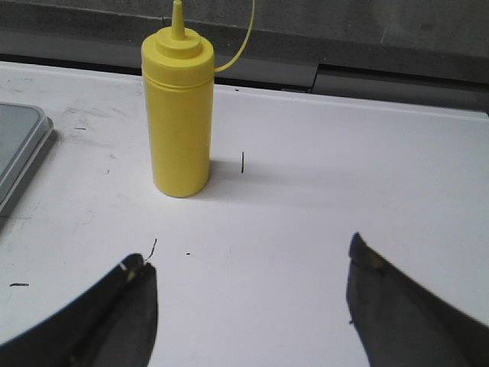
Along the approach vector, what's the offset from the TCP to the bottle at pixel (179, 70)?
0.215 metres
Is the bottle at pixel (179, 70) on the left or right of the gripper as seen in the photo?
Left
